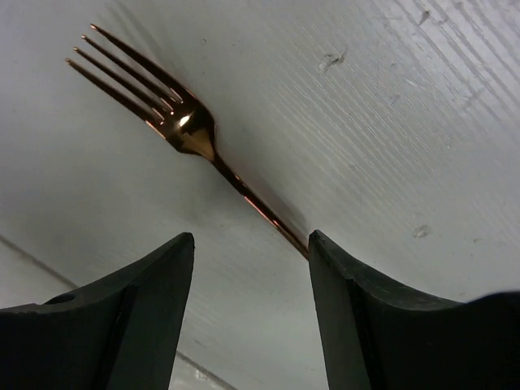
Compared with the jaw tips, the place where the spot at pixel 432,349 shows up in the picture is lower.
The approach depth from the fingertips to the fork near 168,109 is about 3 cm.
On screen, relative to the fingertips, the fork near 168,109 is higher.
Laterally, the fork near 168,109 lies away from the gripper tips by 3 cm to the left.
